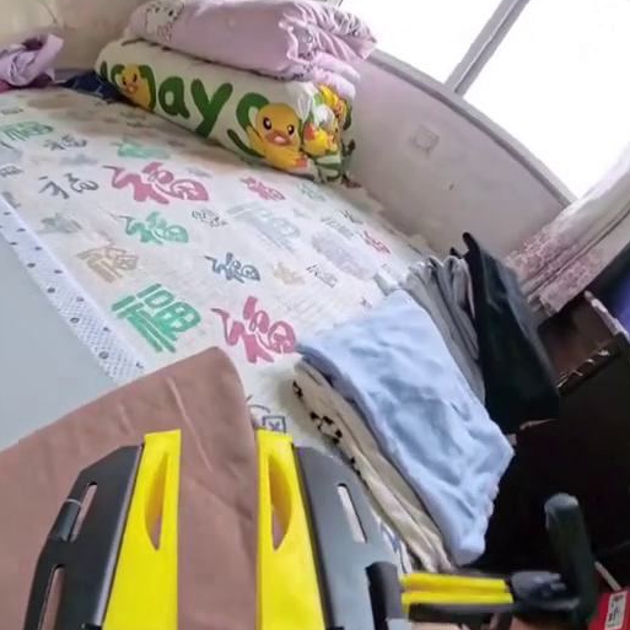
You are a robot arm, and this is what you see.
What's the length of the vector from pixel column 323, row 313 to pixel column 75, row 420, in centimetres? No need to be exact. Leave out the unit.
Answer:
46
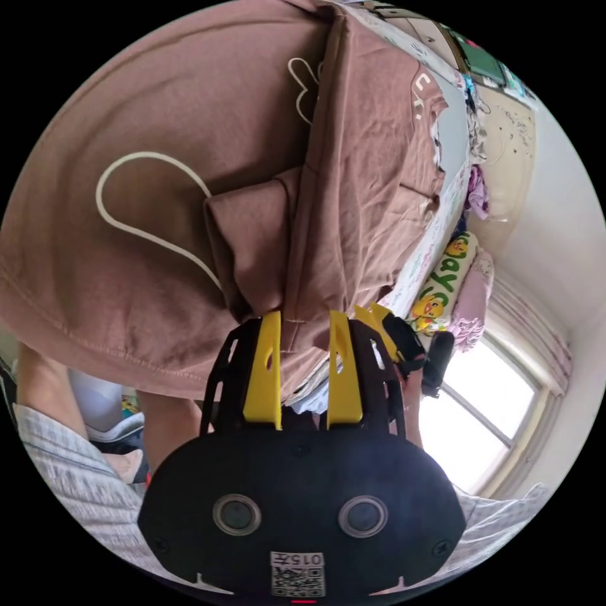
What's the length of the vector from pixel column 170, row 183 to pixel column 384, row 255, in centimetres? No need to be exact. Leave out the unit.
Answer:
36
